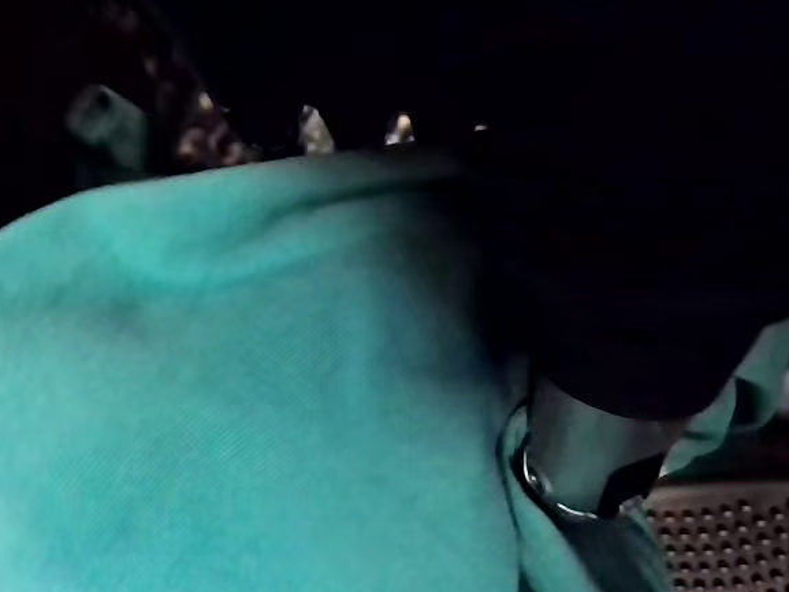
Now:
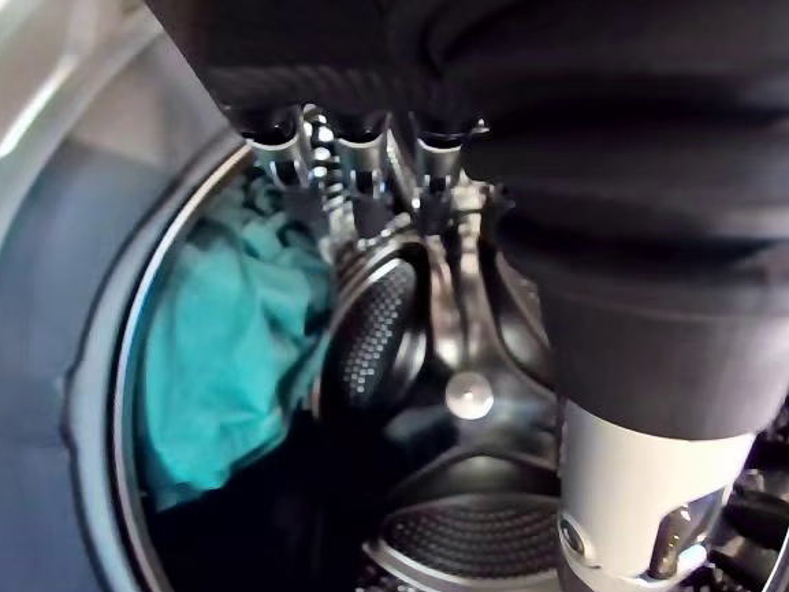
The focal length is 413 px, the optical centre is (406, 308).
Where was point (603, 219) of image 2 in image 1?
on the gripper
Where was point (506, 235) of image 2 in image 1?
on the gripper
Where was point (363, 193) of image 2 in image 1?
moved
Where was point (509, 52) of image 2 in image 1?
on the gripper
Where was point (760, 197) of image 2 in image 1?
moved
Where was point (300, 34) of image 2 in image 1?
on the gripper
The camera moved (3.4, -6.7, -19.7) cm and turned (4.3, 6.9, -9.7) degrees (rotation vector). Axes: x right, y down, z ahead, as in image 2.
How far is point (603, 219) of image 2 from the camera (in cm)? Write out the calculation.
Same point in image 1: it moves with the camera, so can't triangulate
Depth ≈ 5.7 cm
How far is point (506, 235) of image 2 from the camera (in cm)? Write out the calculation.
Same point in image 1: it moves with the camera, so can't triangulate
Depth ≈ 7.1 cm
